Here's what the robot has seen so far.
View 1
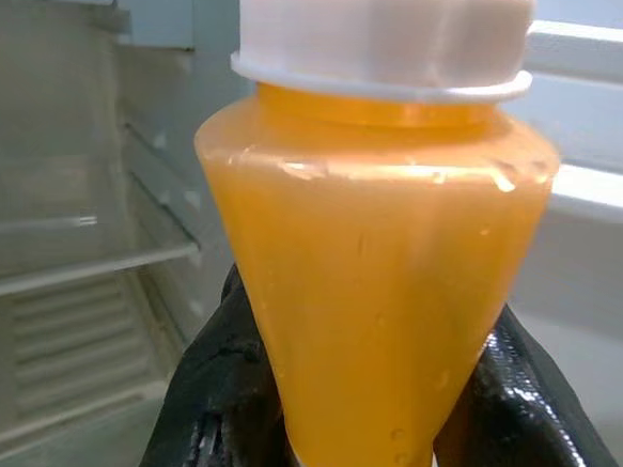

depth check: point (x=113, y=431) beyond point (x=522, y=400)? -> yep
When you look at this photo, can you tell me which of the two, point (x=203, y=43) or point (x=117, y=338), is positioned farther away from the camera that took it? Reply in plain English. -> Of point (x=203, y=43) and point (x=117, y=338), the one sitting further away is point (x=117, y=338).
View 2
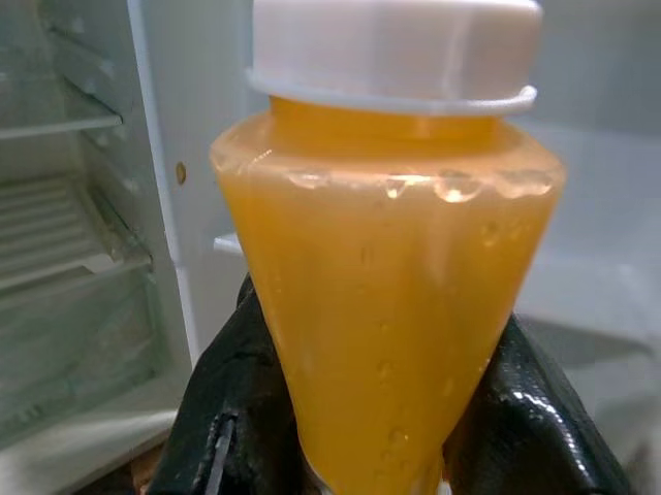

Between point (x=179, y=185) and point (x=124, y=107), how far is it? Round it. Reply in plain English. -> The distance separating point (x=124, y=107) and point (x=179, y=185) is roughly 19 centimetres.
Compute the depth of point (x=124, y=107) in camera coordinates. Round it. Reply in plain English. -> Along the camera's viewing axis, point (x=124, y=107) is 41 centimetres out.
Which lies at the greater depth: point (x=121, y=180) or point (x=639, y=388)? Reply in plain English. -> Of point (x=121, y=180) and point (x=639, y=388), the one farther from the camera is point (x=121, y=180).
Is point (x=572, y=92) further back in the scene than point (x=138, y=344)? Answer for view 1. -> nope
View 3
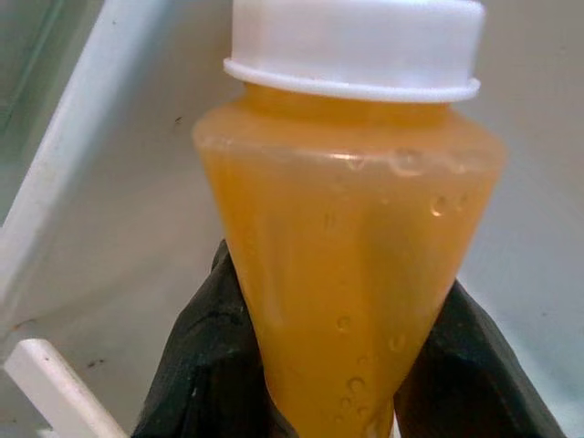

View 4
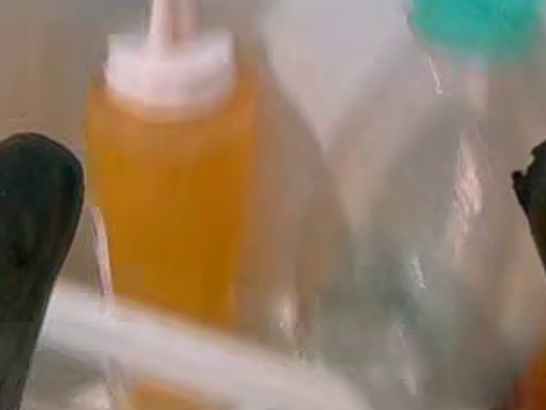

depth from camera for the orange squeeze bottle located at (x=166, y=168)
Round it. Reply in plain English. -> Relative to the camera, the orange squeeze bottle located at (x=166, y=168) sits at a depth of 20 centimetres.
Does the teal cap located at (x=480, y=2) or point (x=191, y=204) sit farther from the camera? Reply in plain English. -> Of the teal cap located at (x=480, y=2) and point (x=191, y=204), the one sitting further away is point (x=191, y=204).
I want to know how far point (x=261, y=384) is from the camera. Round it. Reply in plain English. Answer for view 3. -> The depth of point (x=261, y=384) is 6 centimetres.
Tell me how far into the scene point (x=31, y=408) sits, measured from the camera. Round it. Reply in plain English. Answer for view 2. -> Looking through the camera, point (x=31, y=408) is about 54 centimetres away.
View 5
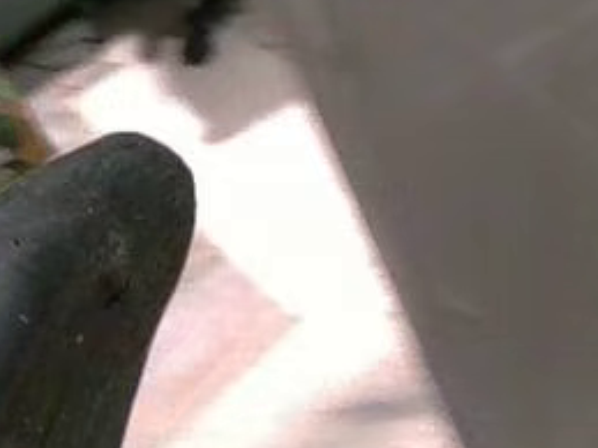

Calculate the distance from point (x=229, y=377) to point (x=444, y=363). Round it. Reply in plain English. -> The estimated distance from point (x=444, y=363) to point (x=229, y=377) is 72 centimetres.
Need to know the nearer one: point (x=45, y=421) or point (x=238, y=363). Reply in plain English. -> Of point (x=45, y=421) and point (x=238, y=363), the lower depth value goes to point (x=45, y=421).
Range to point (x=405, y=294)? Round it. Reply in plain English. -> Point (x=405, y=294) sits 39 centimetres from the camera.
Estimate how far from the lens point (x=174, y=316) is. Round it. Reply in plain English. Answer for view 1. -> Seen from the camera, point (x=174, y=316) lies at a depth of 57 centimetres.
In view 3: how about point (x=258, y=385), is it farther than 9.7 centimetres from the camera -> nope
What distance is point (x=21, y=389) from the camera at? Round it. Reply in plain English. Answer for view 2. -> The distance between the camera and point (x=21, y=389) comes out to 52 centimetres.
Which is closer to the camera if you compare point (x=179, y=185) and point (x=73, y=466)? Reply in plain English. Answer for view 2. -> Of point (x=179, y=185) and point (x=73, y=466), the camera is closer to point (x=179, y=185).
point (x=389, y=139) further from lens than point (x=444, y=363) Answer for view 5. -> nope
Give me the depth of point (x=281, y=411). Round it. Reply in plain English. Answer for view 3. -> The distance from the camera to point (x=281, y=411) is 6 centimetres.
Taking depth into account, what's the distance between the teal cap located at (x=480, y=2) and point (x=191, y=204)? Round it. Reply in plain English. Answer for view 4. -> The distance from the teal cap located at (x=480, y=2) to point (x=191, y=204) is 10 centimetres.
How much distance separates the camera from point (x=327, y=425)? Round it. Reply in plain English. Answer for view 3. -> Along the camera's viewing axis, point (x=327, y=425) is 6 centimetres out.
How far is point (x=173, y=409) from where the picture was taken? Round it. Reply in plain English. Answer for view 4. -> Point (x=173, y=409) is at a depth of 25 centimetres.
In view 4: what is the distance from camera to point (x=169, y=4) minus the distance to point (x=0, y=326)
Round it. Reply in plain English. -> Along the depth axis, point (x=169, y=4) lies beyond point (x=0, y=326) by 11 centimetres.
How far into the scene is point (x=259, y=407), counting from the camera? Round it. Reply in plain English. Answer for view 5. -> The distance between the camera and point (x=259, y=407) comes out to 108 centimetres.
